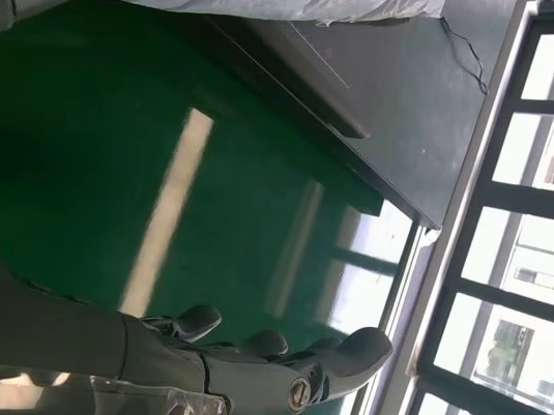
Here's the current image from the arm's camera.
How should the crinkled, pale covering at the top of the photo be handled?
Gently, so it doesn't tear or snag
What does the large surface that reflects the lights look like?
Smooth, shiny and dark green
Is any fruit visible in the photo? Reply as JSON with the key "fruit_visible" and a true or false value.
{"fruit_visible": false}
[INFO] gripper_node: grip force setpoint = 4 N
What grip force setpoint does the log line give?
4 N
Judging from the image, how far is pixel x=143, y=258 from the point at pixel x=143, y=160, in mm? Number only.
77
